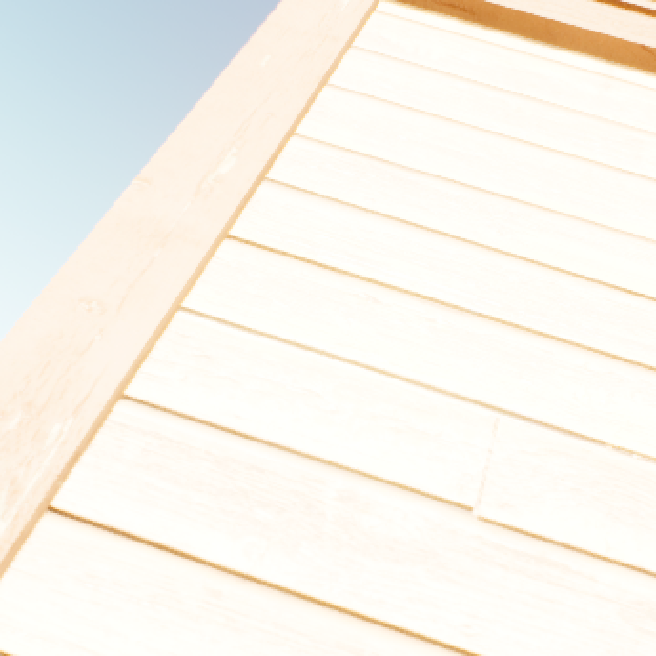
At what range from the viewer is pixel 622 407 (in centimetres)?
89

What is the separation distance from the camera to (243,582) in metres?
0.73

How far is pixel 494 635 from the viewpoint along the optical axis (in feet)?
2.27

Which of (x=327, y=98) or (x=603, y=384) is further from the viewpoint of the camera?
(x=327, y=98)

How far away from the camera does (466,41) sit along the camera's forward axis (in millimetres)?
1457

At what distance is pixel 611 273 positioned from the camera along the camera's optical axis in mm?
1046

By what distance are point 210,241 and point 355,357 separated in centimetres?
31

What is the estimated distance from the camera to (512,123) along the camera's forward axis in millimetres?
1284

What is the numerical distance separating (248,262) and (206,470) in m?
0.37

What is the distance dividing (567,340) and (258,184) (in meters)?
0.60

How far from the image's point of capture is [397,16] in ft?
4.93

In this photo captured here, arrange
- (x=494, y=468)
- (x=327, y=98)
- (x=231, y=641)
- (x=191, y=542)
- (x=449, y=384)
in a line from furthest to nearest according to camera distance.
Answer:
(x=327, y=98) > (x=449, y=384) > (x=494, y=468) > (x=191, y=542) > (x=231, y=641)

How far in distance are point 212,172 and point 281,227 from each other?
159mm

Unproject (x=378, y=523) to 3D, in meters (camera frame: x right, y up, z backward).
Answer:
(0.07, -0.26, -0.77)

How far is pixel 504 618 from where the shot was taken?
2.31 feet

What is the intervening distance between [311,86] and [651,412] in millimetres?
894

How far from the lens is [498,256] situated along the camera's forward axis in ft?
3.48

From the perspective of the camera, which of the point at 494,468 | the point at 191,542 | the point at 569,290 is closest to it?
the point at 191,542

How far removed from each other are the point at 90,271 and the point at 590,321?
31.3 inches

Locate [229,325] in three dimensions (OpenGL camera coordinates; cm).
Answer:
(-15, 0, -96)

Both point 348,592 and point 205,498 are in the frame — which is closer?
point 348,592

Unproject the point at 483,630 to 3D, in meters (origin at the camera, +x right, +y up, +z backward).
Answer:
(0.19, -0.37, -0.70)

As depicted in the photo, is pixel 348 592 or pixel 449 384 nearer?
pixel 348 592
